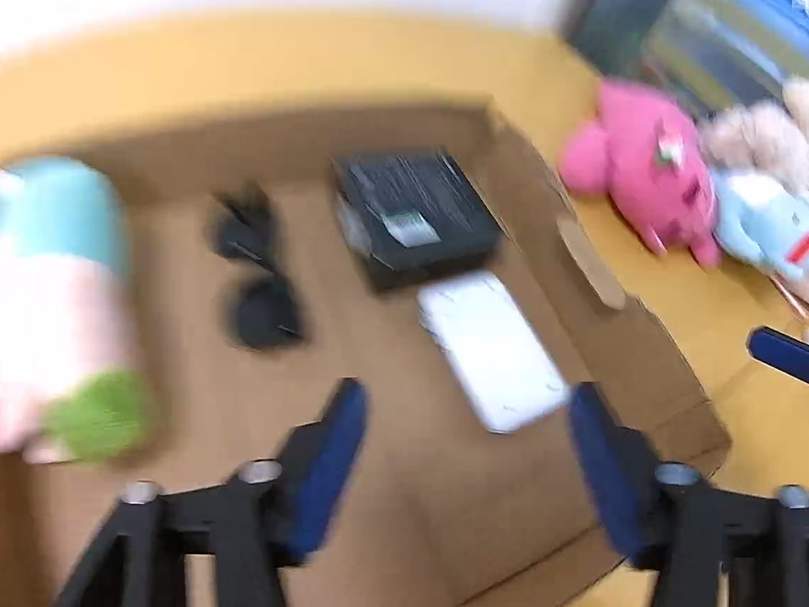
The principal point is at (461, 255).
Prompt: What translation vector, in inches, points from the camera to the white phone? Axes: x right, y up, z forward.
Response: 1.3, -2.8, 10.8

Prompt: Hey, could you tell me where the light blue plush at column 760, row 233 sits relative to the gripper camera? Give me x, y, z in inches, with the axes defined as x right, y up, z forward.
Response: 14.2, 1.8, 17.3

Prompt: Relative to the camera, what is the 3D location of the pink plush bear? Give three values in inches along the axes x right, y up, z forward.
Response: 7.4, 5.0, 16.9

